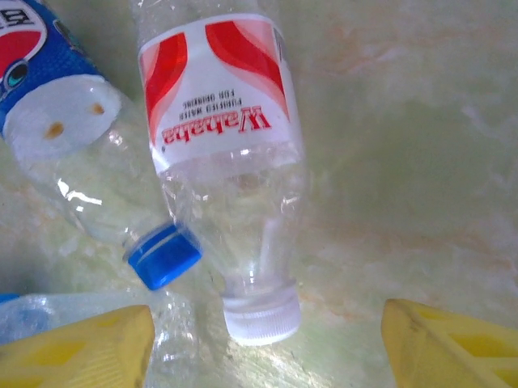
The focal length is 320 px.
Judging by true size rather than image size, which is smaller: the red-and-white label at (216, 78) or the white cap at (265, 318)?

The white cap.

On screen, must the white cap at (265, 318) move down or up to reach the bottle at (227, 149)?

Up.

